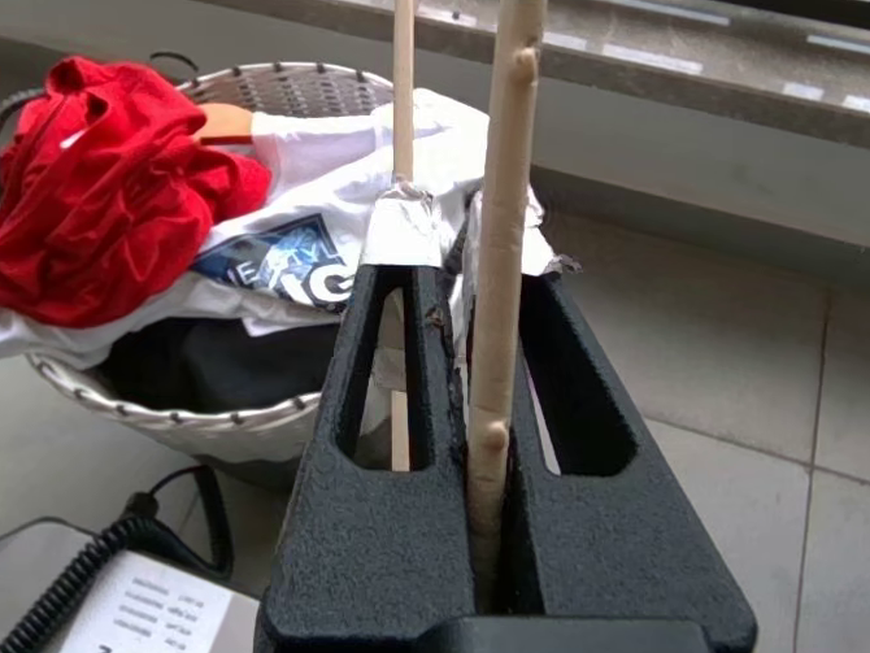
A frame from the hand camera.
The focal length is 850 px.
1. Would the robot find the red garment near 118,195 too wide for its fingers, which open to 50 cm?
no
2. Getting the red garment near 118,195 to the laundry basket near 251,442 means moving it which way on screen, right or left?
right
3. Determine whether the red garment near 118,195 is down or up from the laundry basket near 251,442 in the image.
up
